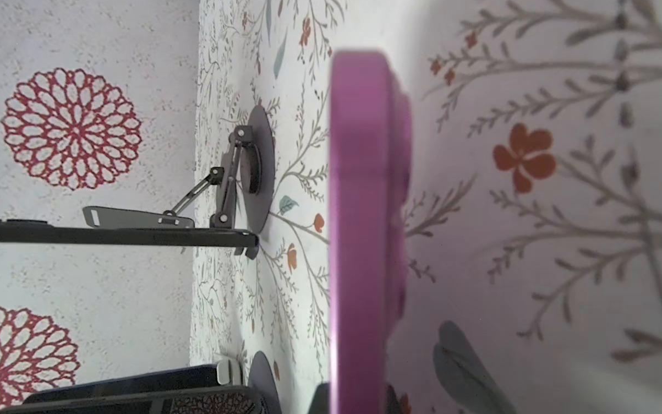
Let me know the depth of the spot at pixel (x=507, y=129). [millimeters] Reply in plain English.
The spot at pixel (x=507, y=129) appears at a camera distance of 80 millimeters.
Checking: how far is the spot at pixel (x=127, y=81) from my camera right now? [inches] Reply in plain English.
The spot at pixel (x=127, y=81) sits 23 inches from the camera.
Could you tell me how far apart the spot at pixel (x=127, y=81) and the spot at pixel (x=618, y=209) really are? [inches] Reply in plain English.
Measured point to point, the spot at pixel (x=127, y=81) and the spot at pixel (x=618, y=209) are 27 inches apart.
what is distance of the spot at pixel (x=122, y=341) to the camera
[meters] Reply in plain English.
Along the camera's viewing axis, the spot at pixel (x=122, y=341) is 0.68 meters out.
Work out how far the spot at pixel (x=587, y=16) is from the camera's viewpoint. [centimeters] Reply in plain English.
The depth of the spot at pixel (x=587, y=16) is 6 centimeters.
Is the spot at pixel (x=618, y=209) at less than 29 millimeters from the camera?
no
